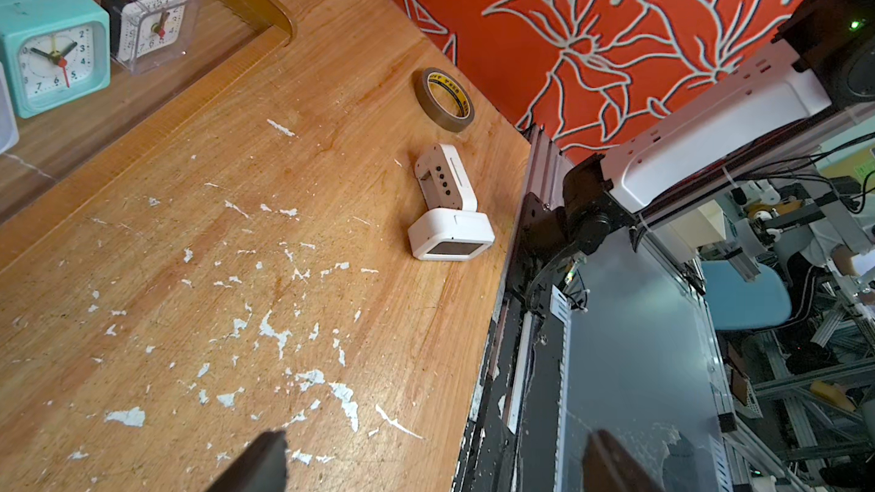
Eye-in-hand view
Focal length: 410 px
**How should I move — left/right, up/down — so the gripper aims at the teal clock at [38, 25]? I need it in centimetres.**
left 21.7 cm and up 7.4 cm

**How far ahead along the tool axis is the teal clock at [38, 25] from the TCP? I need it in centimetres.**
roughly 18.5 cm

